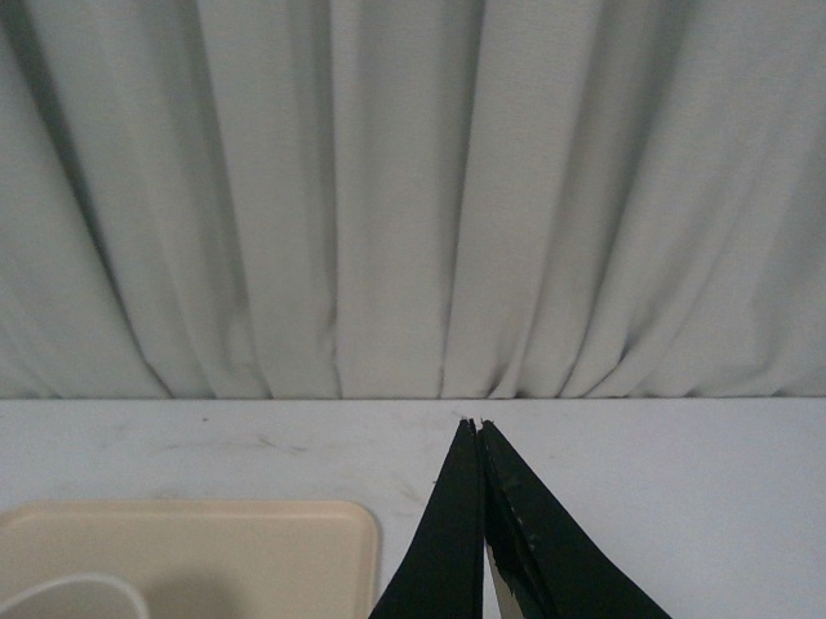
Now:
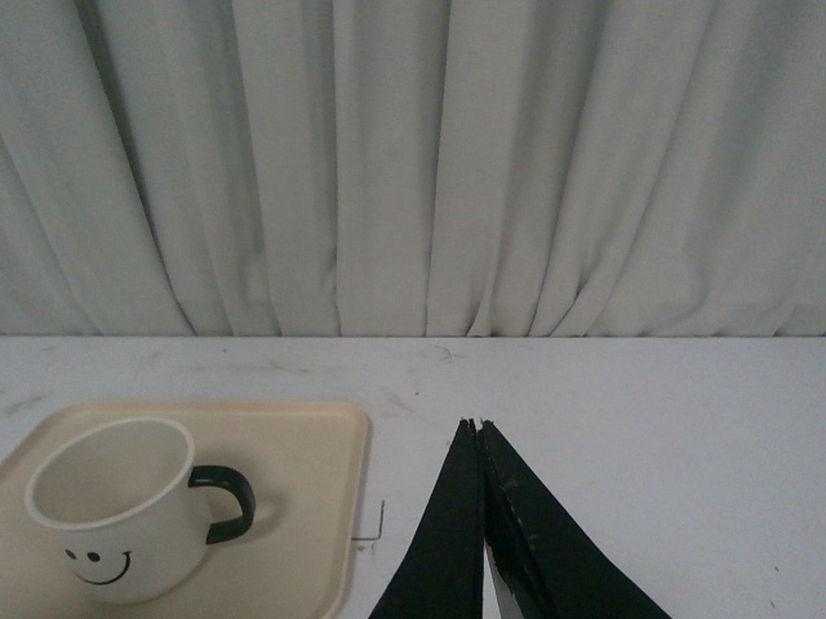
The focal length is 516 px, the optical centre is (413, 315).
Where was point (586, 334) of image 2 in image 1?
[627, 395]
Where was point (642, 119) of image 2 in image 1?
[722, 159]
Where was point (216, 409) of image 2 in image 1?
[191, 508]
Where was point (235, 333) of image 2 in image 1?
[217, 396]
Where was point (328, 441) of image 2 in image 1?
[329, 555]
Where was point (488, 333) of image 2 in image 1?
[513, 395]
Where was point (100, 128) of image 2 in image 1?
[37, 167]
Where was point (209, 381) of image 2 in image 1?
[185, 463]
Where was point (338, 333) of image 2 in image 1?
[339, 396]
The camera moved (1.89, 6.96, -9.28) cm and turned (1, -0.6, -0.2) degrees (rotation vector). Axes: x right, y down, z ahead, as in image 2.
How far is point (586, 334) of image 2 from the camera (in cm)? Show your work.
Same point in image 1: (627, 395)
Lens distortion: small
With the camera's turn undone = (627, 395) rotated by (-1, 0.6, 0.2) degrees = (634, 405)
Disparity in y = 405 - 334 = 71 px
Pixels from centre = 405 - 315 = 90 px
Depth = (focal length × move down - pixels from centre × move ahead) / disparity = (516 × 6.96 - 90 × (-9.28)) / 71 = (3591.36 - (-835.2)) / 71 = 4426.56 / 71 = 62.3 cm
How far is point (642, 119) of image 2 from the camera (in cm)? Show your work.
Same point in image 1: (722, 159)
Lens distortion: small
With the camera's turn undone = (722, 159) rotated by (-1, 0.6, 0.2) degrees = (728, 169)
Disparity in x = 728 - 642 = 86 px
Pixels from centre = 728 - 413 = 315 px
Depth = (focal length × move right - pixels from centre × move ahead) / disparity = (516 × 1.89 - 315 × (-9.28)) / 86 = (975.24 - (-2923.2)) / 86 = 3898.44 / 86 = 45.3 cm
